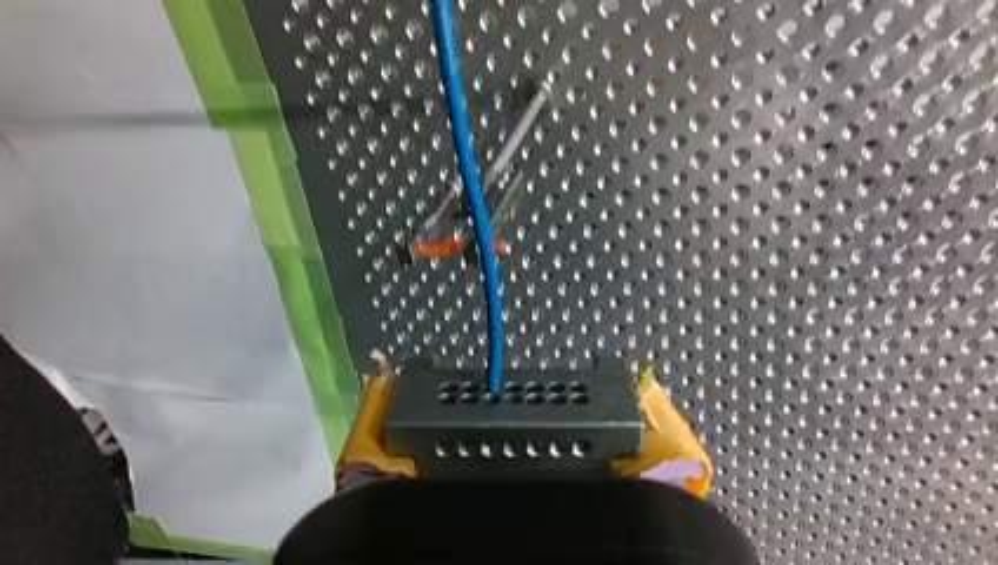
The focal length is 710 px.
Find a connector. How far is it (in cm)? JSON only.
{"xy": [514, 408], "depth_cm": 12.5}
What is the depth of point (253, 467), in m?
0.63
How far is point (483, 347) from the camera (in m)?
0.48
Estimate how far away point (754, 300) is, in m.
0.41
